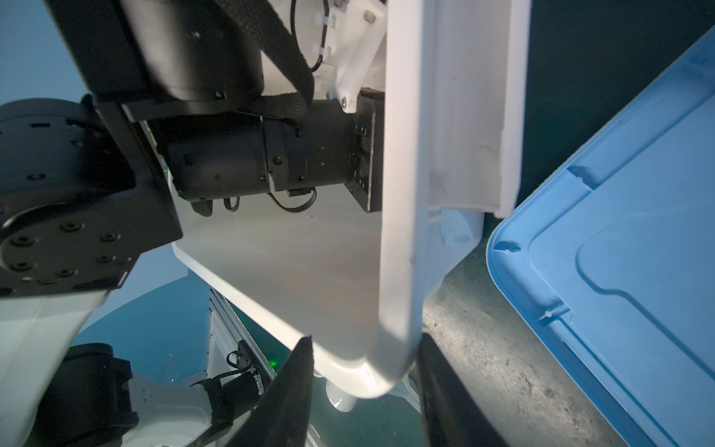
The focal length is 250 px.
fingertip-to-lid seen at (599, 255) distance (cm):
18.5
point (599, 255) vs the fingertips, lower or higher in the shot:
higher
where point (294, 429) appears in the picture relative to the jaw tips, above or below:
below
